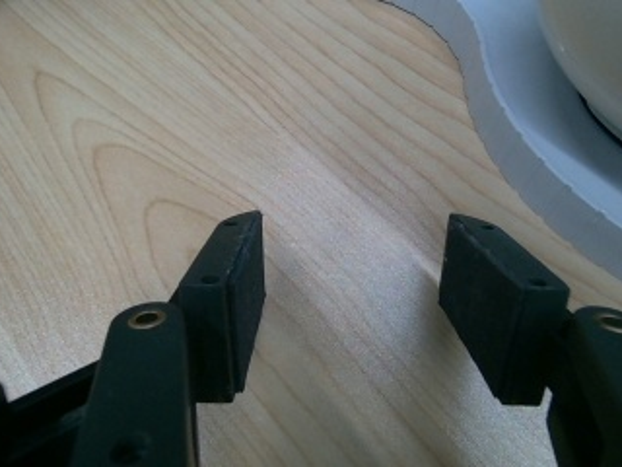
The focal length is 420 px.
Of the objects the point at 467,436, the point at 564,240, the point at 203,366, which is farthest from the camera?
the point at 564,240

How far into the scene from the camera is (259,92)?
145 mm

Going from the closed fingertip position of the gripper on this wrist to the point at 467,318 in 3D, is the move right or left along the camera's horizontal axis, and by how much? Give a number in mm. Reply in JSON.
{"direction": "right", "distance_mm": 20}

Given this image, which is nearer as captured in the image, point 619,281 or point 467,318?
point 467,318

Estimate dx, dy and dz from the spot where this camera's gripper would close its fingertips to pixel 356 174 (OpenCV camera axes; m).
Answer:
(0.003, -0.024, 0.015)

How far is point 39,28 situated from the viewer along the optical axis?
0.162 meters

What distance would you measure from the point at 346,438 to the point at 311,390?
0.042 feet

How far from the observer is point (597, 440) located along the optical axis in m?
0.054

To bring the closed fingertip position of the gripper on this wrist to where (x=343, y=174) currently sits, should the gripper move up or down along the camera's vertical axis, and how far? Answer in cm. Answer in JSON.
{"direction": "up", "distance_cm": 2.4}

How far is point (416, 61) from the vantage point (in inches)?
6.00

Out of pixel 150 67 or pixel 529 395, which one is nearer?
pixel 529 395

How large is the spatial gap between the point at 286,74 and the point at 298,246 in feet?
0.225

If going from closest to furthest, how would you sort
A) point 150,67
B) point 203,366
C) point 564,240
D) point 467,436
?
point 203,366
point 467,436
point 564,240
point 150,67

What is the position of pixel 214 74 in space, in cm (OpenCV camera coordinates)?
(-3.4, -5.6, 14.9)

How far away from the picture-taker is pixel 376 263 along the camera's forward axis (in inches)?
4.42

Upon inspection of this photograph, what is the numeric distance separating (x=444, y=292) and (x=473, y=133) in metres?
0.059

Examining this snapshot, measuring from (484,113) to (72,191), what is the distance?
0.416 feet

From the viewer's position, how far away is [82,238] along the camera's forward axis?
0.117 m

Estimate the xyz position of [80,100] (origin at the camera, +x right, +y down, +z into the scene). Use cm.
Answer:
(-7.8, -4.5, 14.3)

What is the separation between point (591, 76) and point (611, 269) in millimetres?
50

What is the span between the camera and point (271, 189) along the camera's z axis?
0.124 m

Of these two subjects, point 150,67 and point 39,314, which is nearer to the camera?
point 39,314

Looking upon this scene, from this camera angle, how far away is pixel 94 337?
0.103 meters

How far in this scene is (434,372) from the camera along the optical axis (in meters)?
0.098

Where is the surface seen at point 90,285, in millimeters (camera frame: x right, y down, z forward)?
(-57, 13, 110)

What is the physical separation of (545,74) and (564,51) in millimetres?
39

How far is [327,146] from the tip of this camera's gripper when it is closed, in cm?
4.0
